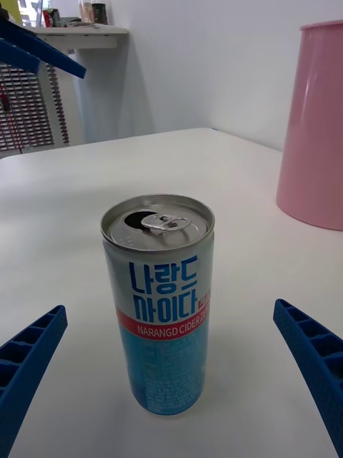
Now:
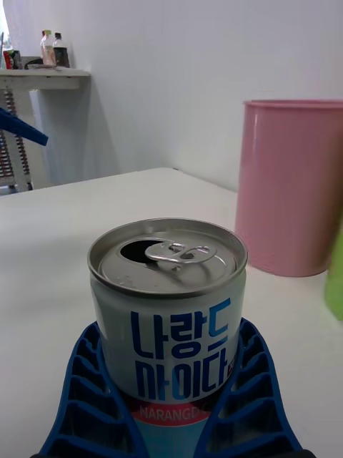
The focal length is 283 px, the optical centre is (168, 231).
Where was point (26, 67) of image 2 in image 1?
[64, 26]
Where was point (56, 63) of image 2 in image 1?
[94, 21]
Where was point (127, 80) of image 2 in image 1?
[167, 34]
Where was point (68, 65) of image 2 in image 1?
[106, 22]
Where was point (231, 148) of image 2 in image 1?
[277, 103]
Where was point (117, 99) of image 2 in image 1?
[156, 57]
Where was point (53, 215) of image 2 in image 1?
[89, 168]
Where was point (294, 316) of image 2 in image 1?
[341, 270]
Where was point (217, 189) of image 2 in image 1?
[259, 148]
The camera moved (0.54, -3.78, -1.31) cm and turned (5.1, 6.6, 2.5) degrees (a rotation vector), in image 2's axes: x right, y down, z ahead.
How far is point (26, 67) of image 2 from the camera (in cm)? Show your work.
In image 1: (64, 26)
Lens distortion: too large to triangulate
Estimated depth ≈ 145.1 cm
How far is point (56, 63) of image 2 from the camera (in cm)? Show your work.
In image 1: (94, 21)
Lens distortion: too large to triangulate
Estimated depth ≈ 143.1 cm
